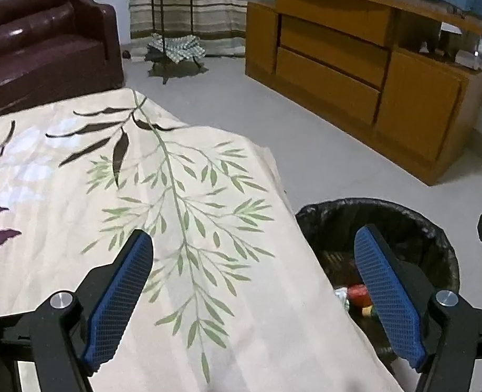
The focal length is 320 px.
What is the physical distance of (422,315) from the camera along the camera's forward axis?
69 mm

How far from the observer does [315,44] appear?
1387 mm

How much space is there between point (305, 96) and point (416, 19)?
0.726 m

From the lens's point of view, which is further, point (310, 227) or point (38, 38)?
point (38, 38)

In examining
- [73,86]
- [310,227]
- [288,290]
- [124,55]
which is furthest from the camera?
[124,55]

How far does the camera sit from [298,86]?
1.615 metres

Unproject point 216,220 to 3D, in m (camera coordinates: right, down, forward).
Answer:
(-0.021, 0.022, 0.282)

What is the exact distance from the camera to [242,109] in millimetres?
1657

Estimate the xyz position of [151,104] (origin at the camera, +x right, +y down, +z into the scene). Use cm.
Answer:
(-15.2, -15.2, 51.6)

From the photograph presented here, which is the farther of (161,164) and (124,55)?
(124,55)

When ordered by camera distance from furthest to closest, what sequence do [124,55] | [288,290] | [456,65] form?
[124,55] > [456,65] > [288,290]

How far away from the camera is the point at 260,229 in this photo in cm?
27.3

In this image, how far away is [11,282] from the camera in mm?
216

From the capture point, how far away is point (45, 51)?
1.481 m

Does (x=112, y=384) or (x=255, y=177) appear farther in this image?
(x=255, y=177)

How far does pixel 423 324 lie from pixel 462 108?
4.086 ft

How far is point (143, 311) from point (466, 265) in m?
1.088

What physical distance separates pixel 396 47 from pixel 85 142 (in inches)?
45.94

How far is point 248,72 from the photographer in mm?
1959

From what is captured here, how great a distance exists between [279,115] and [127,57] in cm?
141.1

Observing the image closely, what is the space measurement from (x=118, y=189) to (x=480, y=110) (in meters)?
1.717

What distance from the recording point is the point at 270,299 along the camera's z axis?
0.741ft

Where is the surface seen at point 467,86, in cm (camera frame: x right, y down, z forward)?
(80.7, -36.1, 88.8)
